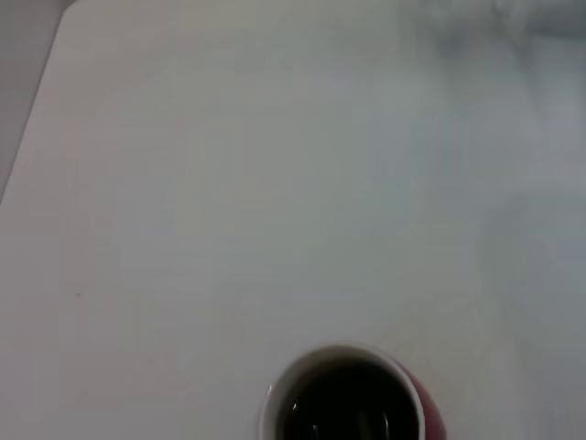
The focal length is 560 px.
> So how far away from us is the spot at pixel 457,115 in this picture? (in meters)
0.44 m
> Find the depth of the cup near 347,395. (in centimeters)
32 cm
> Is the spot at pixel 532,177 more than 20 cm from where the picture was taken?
yes
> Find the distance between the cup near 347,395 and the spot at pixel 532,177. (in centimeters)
20 cm
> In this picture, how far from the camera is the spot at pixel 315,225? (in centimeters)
42 cm
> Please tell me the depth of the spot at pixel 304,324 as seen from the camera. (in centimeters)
39 cm
